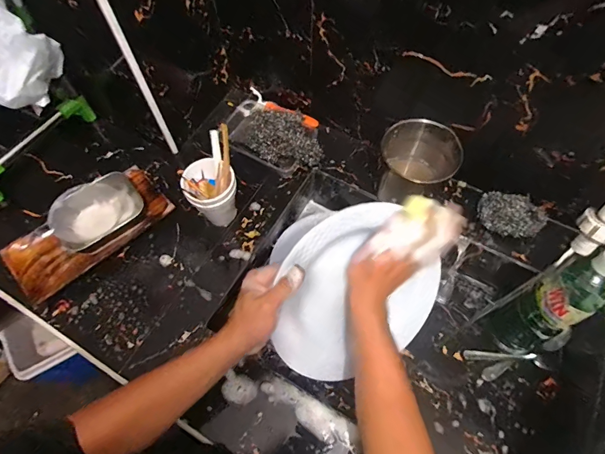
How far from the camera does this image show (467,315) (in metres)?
0.665

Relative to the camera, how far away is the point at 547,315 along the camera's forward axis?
524 mm

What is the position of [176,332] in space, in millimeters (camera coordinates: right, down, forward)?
(-190, 160, 548)

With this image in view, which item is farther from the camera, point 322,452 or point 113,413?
point 322,452

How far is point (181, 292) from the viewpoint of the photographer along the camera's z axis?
579 millimetres

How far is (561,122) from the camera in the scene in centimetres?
57.3

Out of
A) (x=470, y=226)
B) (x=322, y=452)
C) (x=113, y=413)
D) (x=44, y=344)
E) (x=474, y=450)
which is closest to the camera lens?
(x=113, y=413)

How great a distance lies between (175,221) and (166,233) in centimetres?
2.7

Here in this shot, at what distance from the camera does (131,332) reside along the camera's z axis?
1.797 ft

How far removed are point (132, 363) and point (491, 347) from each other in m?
0.586

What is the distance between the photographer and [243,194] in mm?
665

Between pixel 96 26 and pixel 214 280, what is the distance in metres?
0.424

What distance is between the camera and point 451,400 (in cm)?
58.0

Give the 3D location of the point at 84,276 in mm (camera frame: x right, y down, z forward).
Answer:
(-346, 79, 576)

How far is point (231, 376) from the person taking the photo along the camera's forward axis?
0.516m

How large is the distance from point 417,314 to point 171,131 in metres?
0.538

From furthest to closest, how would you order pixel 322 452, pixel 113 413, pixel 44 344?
pixel 44 344, pixel 322 452, pixel 113 413

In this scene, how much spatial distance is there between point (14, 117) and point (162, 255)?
51.2 centimetres

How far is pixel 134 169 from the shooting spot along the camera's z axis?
660 millimetres

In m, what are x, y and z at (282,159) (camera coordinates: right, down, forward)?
(-0.037, -0.127, 0.677)

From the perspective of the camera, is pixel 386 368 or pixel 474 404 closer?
pixel 386 368

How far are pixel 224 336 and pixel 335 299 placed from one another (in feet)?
0.520

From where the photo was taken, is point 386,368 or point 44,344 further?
point 44,344
